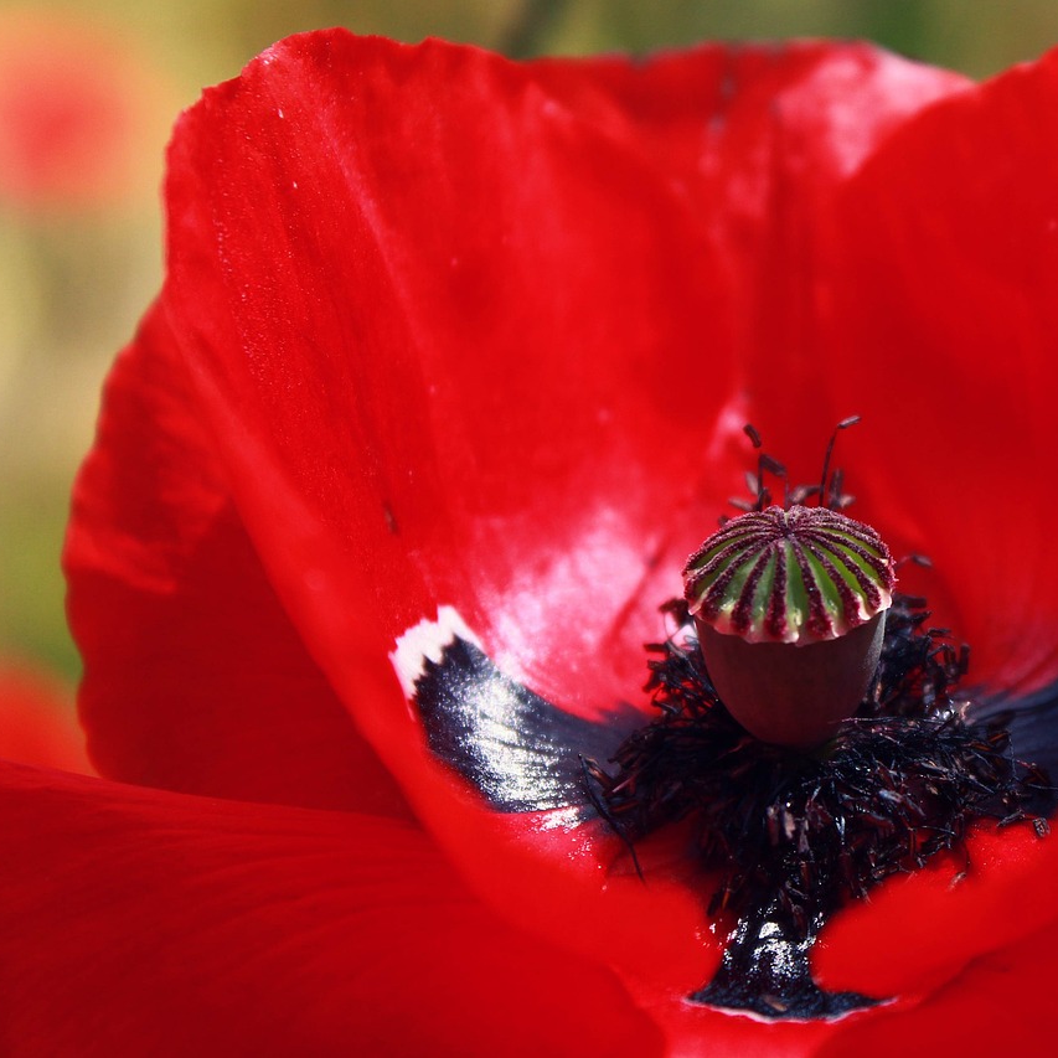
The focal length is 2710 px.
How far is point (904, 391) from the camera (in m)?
0.210
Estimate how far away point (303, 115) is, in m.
0.177
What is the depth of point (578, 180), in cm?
20.5
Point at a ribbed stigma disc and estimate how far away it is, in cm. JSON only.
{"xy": [789, 576], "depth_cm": 17.6}
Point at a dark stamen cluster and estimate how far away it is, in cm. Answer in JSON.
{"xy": [821, 790], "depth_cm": 18.4}
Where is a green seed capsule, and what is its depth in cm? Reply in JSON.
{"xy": [789, 618], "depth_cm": 17.6}
